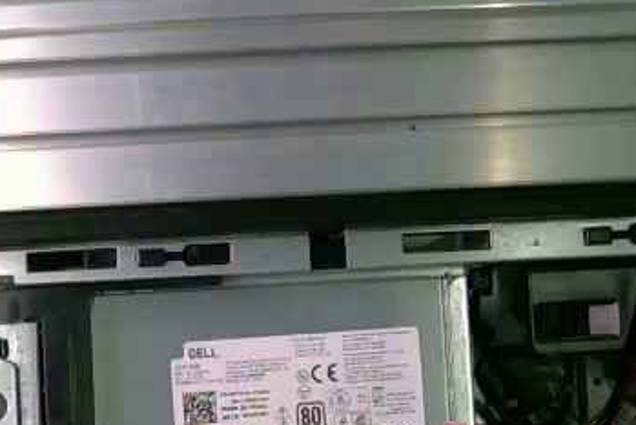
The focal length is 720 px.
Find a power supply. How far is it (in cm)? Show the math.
Pixel: (270, 404)
Endpoints: (95, 415), (470, 395)
Size in the image = sqrt((470 - 95)^2 + (415 - 395)^2) = 376 px
True size: about 11.6 cm
Depth = focal length * true size / size in the image = 720 * 11.6 / 376 = 22.2 cm
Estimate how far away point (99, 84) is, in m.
0.39
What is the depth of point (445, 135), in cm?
38.9
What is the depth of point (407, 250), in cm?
21.6
